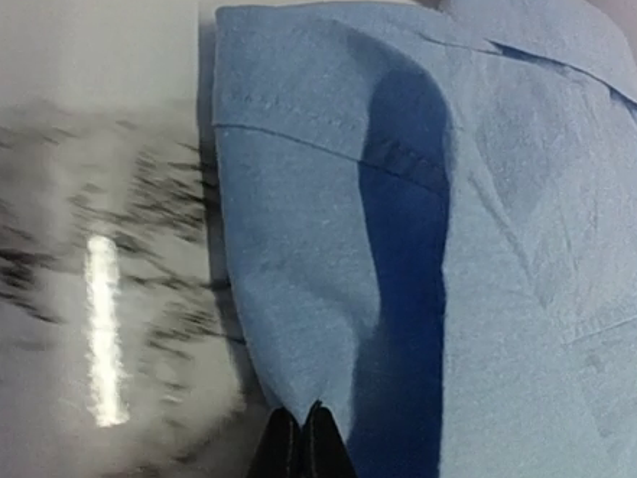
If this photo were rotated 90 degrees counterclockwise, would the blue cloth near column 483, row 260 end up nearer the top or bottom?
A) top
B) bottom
A
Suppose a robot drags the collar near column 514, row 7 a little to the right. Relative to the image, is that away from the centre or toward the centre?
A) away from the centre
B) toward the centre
A
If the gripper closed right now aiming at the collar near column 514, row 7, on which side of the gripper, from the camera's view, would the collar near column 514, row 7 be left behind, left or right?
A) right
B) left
A
